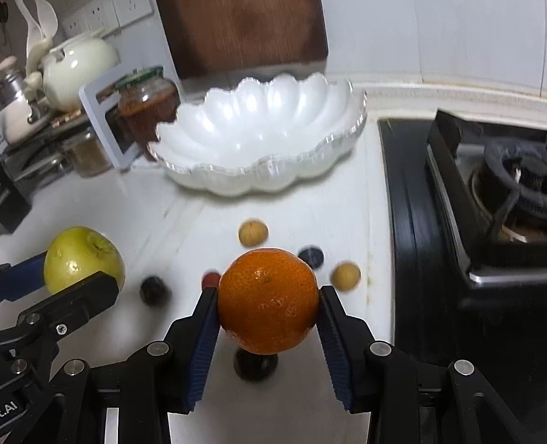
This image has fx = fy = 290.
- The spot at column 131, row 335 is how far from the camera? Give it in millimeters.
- 224 millimeters
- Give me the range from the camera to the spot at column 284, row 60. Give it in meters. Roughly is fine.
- 0.41 meters
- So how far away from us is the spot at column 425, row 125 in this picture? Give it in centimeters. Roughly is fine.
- 38 centimeters
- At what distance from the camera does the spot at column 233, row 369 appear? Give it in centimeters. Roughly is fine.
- 19 centimeters
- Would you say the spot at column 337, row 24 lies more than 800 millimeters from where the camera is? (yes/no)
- no
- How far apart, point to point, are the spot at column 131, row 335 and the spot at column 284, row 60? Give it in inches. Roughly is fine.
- 17 inches
